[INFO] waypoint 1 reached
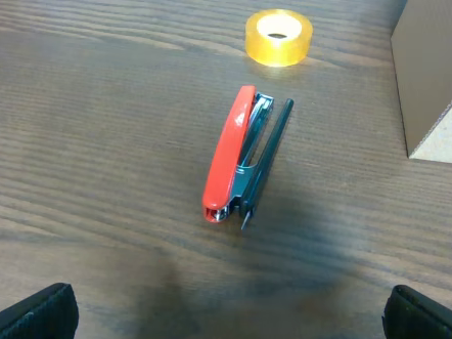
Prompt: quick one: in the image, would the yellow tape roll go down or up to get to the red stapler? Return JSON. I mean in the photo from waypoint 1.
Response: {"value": "down"}

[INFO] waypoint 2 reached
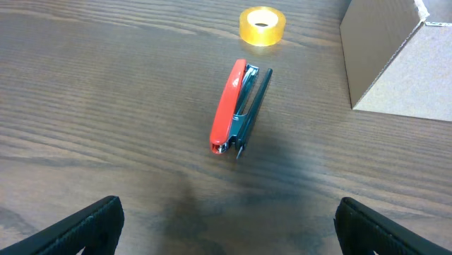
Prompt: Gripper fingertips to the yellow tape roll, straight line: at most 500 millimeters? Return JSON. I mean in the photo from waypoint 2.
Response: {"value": true}

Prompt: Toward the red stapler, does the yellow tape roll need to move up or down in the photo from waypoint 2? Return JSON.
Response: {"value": "down"}

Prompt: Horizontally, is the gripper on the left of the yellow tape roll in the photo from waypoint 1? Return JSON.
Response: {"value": true}

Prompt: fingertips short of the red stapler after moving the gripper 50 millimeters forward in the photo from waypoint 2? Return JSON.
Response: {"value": true}

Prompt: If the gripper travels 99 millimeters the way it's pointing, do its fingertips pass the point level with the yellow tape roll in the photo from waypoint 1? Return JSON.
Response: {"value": false}

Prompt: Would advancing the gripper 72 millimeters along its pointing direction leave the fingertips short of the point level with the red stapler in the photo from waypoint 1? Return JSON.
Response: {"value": true}

